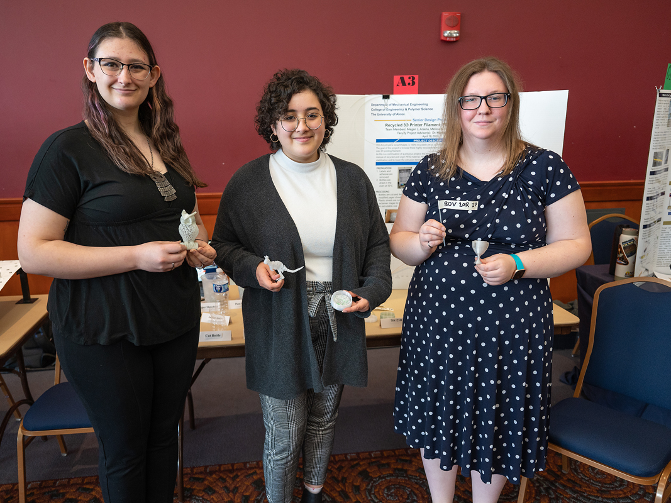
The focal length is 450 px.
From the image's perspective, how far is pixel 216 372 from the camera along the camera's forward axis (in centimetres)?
332

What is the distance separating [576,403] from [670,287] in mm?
595

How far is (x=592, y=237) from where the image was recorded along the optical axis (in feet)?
10.7

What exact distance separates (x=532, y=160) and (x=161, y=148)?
45.1 inches

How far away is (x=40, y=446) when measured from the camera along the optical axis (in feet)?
7.86

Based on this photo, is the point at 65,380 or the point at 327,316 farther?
the point at 65,380

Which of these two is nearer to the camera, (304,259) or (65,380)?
(304,259)

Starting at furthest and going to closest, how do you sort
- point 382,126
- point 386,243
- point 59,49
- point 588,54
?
point 588,54, point 59,49, point 382,126, point 386,243

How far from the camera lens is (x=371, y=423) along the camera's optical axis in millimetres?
2643

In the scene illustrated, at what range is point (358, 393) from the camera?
9.85 feet

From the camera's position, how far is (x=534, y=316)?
1.45 meters

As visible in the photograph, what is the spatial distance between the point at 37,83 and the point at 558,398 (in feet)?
13.6

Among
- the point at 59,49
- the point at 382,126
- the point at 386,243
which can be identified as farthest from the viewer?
the point at 59,49

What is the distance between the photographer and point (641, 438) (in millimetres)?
1654

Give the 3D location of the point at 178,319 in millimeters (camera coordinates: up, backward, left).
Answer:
(-197, -1307, 457)

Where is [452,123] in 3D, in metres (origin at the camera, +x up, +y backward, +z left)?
(0.43, -1.52, -0.39)

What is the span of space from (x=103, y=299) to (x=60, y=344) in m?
0.18

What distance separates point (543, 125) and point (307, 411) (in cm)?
199

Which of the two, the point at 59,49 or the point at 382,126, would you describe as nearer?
the point at 382,126

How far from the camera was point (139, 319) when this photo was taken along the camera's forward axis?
1226mm

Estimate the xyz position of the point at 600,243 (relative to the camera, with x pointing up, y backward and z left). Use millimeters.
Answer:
(56, -3292, -1909)

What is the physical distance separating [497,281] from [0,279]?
2011 millimetres

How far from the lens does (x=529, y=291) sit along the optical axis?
1.45m
